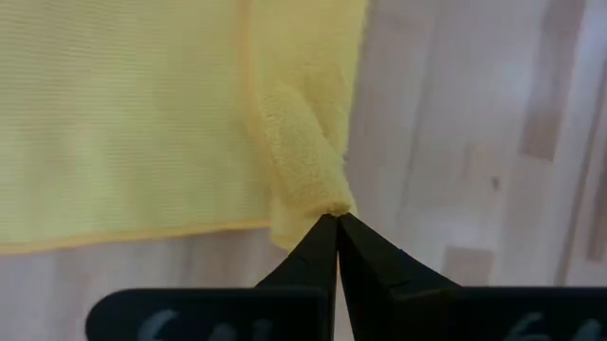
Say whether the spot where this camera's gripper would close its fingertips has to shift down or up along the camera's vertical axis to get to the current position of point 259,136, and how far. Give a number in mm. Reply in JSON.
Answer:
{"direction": "up", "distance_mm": 38}

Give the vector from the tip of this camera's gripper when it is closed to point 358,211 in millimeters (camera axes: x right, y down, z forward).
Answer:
(21, 4, 75)

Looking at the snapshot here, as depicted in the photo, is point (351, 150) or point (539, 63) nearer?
point (351, 150)

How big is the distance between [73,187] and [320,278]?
0.130 meters

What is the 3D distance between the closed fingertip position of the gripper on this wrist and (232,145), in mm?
73

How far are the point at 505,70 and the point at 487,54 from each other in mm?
20

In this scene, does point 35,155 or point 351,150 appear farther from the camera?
point 351,150

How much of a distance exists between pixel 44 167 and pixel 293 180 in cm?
10.9

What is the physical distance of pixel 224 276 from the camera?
0.161m

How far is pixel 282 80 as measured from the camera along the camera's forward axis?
0.491 feet

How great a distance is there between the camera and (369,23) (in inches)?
6.97

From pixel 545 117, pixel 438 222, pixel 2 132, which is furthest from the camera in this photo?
pixel 545 117

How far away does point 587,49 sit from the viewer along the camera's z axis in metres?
0.240

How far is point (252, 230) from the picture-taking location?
0.539 ft

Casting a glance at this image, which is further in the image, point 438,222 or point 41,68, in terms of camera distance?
point 438,222

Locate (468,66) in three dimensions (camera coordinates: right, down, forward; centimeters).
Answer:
(10.8, -7.1, 20.3)

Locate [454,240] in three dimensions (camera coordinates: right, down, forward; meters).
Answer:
(0.102, 0.046, 0.210)

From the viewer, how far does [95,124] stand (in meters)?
0.136

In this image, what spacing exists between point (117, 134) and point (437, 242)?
19.8 centimetres

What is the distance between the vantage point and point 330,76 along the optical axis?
15.4 cm

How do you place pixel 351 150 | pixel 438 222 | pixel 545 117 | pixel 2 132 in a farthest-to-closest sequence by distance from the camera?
pixel 545 117
pixel 438 222
pixel 351 150
pixel 2 132

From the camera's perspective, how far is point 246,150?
15.6cm

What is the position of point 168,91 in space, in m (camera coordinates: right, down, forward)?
(-0.065, -0.039, 0.144)

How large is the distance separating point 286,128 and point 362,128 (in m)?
0.054

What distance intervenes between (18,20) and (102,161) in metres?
0.064

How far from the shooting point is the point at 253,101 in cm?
15.1

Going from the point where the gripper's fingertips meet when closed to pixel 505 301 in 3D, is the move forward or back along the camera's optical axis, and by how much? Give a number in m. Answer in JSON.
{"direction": "back", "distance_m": 0.075}
